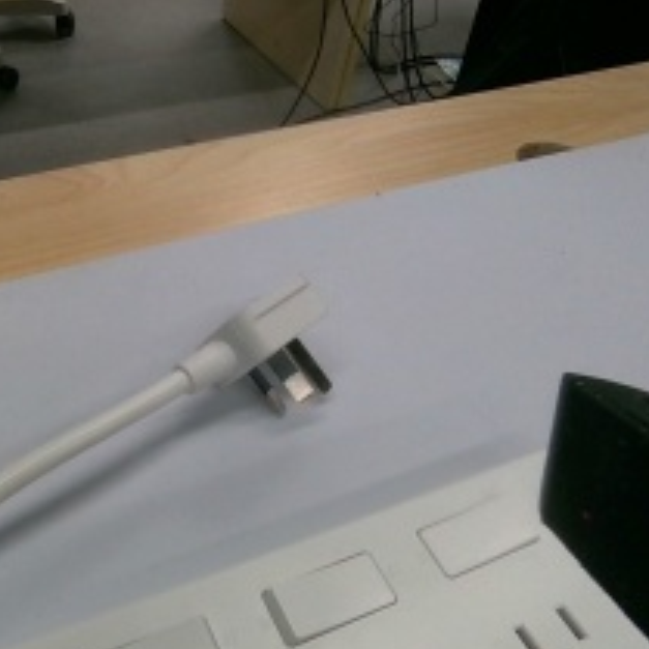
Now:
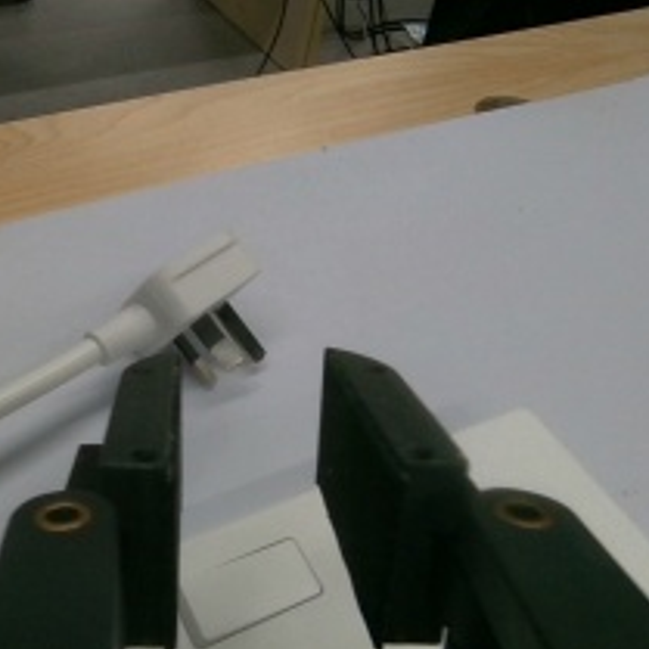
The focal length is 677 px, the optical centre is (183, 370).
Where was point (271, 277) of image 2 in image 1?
[333, 315]
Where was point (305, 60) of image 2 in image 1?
[339, 94]
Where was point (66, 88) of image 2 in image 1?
[106, 120]
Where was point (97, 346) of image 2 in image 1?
[186, 377]
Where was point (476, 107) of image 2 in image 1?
[518, 153]
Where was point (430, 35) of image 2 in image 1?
[463, 72]
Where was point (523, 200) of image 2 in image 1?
[566, 244]
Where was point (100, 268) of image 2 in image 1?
[177, 304]
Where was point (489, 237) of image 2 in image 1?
[535, 279]
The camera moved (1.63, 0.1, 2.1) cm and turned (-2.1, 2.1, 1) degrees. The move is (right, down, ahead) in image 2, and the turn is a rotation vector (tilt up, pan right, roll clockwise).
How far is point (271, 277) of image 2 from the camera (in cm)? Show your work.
In image 1: (333, 315)
Lens distortion: small
Corrected for the turn = (333, 315) rotated by (2.1, -2.1, -1) degrees = (306, 288)
Parallax in x = 306 − 271 = 35 px
Pixels from centre = 306 − 183 = 123 px
Depth = (focal length × move right − pixels from centre × move ahead) / parallax = (677 × 1.63 − 123 × 2.1) / 35 = (1103.51 − 258.3) / 35 = 845.21 / 35 = 24.1 cm
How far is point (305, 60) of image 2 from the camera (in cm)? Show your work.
In image 1: (339, 94)
Lens distortion: small
Corrected for the turn = (339, 94) rotated by (2.1, -2.1, -1) degrees = (310, 64)
Parallax in x = 310 − 305 = 5 px, too small to triangulate
Depth by eye ≈ 154.8 cm
